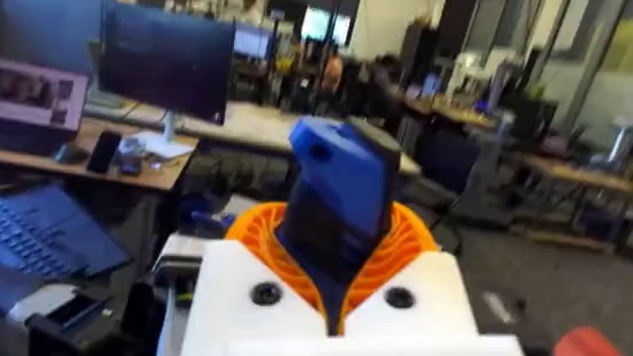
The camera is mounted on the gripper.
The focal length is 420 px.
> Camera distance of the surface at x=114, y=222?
1.47 meters
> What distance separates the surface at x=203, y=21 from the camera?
1.53 meters
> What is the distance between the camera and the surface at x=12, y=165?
1.31 meters
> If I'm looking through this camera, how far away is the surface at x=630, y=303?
3.33 meters
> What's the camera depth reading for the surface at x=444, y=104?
5.32 meters
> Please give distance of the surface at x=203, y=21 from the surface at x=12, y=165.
0.77 meters
